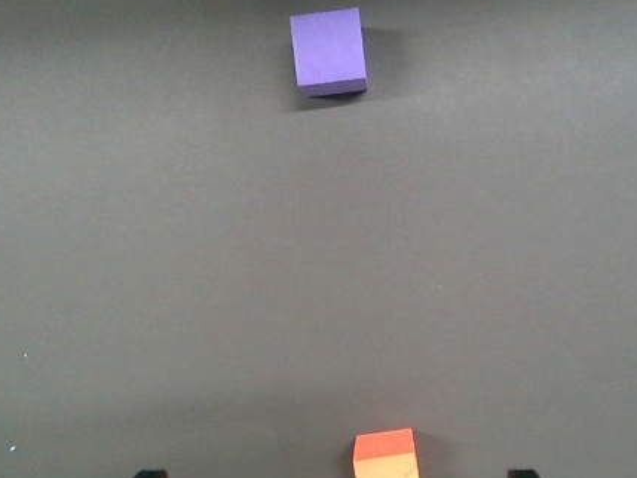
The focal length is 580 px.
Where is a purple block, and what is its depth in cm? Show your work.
Location: (325, 39)
Edge pixels: (294, 57), (363, 49)
Size in the image = sqrt((363 - 294)^2 + (57 - 49)^2) = 69 px
Real size: about 6.3 cm
Distance from the camera = focal length * real size / size in the image = 580 * 6.3 / 69 = 53.0 cm
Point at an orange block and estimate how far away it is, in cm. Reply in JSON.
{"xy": [385, 456], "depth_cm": 56.9}
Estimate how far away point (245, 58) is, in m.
0.565
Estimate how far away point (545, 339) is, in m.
0.597
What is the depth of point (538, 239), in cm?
58.1
